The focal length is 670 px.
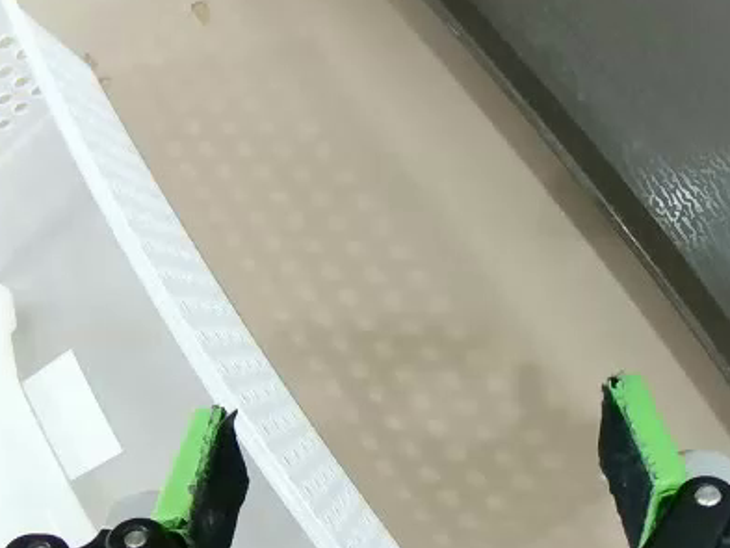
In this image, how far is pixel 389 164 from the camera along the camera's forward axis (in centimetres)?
25.5

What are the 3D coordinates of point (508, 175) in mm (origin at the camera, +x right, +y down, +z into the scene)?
(54, -37, 247)

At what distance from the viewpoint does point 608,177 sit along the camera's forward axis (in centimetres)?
23.1

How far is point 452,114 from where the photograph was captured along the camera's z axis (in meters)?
0.251

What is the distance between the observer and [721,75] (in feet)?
0.751

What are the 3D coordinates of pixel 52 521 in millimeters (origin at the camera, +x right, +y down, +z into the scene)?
(-118, 95, 225)

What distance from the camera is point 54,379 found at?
27.6 cm

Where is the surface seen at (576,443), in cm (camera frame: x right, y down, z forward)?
(7.9, 6.4, 23.9)

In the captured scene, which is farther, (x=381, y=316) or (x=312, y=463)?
(x=381, y=316)

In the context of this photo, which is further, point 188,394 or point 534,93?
point 188,394

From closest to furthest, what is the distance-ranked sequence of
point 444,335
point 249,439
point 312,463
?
point 249,439 → point 312,463 → point 444,335

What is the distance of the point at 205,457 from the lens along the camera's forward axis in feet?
0.410

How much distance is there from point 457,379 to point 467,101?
10.6 centimetres

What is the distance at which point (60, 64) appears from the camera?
0.228 m

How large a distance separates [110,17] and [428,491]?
248 millimetres

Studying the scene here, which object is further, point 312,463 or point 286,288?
point 286,288

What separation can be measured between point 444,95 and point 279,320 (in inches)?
4.26

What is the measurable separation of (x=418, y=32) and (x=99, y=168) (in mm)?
134

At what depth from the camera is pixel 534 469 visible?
0.241 meters

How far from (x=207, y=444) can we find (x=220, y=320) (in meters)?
0.109

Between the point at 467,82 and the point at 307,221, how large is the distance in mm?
82

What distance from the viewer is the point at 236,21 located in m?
0.269

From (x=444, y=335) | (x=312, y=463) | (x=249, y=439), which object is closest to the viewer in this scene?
(x=249, y=439)
